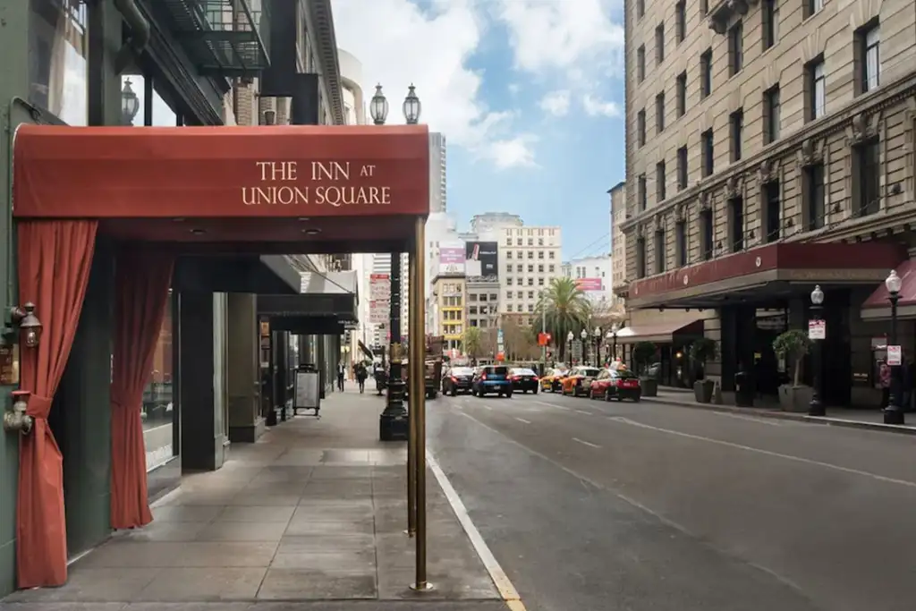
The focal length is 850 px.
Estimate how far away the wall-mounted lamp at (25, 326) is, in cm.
650.8
